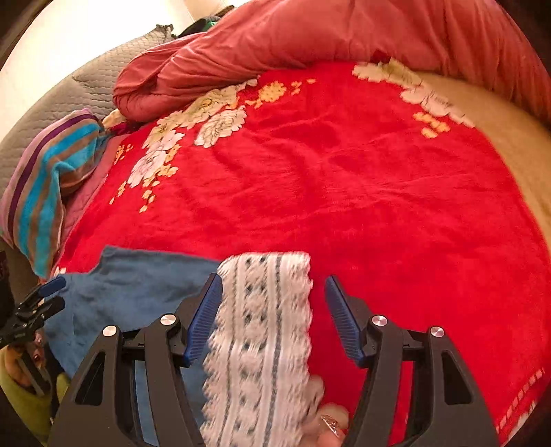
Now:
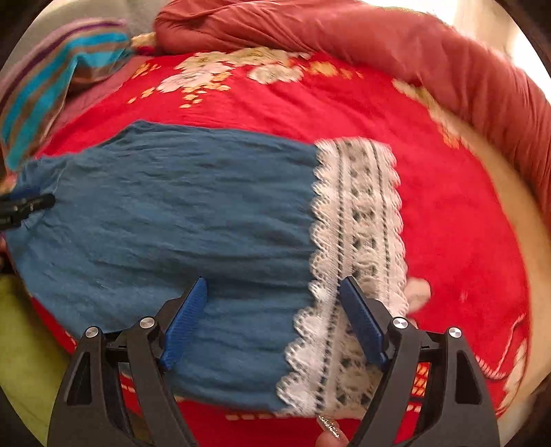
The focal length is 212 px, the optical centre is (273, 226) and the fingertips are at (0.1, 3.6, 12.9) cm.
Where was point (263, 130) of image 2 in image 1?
[196, 232]
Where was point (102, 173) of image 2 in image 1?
[96, 303]
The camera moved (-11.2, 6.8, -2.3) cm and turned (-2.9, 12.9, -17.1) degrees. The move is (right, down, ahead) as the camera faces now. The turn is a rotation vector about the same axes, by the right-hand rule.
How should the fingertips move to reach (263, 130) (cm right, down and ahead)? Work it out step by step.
Same point in image 1: (196, 232)
Lens distortion: small
Corrected for the turn = (196, 232) rotated by (2.9, -12.9, 17.1) degrees = (140, 188)
Parallax in x = 140 - 263 = -123 px
Pixels from centre = 140 - 273 = -133 px
Depth = (focal length * move right - pixels from centre * move ahead) / parallax = (212 * (-11.2) - (-133) * (-2.3)) / (-123) = (-2374.4 - 305.9) / (-123) = -2680.3 / (-123) = 21.8 cm
Right of the camera: about -1.1 cm
Down from the camera: about -10.7 cm
From the fingertips = (right, down, depth) - fingertips = (-1.1, -10.7, 21.8) - (0.1, 3.6, 12.9) = (-1.2, -14.3, 8.9) cm
Between the fingers? no
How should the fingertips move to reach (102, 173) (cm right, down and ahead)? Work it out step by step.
Same point in image 1: (96, 303)
Lens distortion: too large to triangulate
Estimated depth: about 16.6 cm
Right of the camera: about -18.4 cm
Down from the camera: about -5.7 cm
From the fingertips = (right, down, depth) - fingertips = (-18.4, -5.7, 16.6) - (0.1, 3.6, 12.9) = (-18.5, -9.3, 3.7) cm
Between the fingers? no
